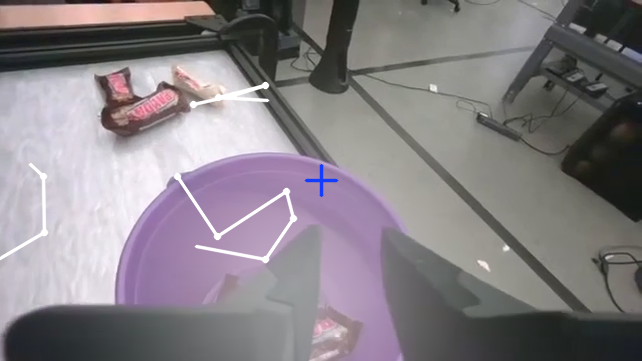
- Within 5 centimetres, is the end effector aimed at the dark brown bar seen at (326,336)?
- no
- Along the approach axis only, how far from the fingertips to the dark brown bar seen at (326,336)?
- roughly 5.6 centimetres
